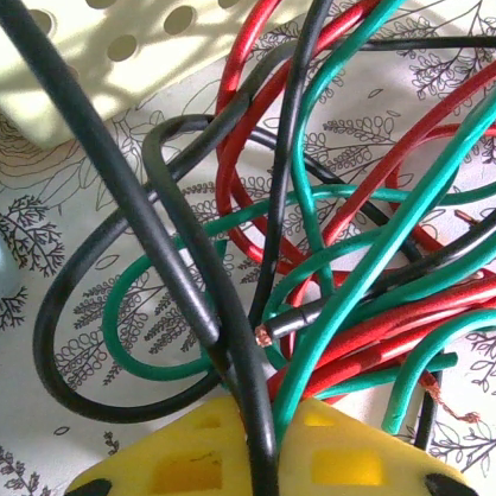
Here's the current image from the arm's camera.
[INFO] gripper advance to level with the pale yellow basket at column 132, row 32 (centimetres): 4.2
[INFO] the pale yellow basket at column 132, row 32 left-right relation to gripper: left
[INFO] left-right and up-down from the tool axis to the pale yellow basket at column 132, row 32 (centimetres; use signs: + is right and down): -3.0, -7.2
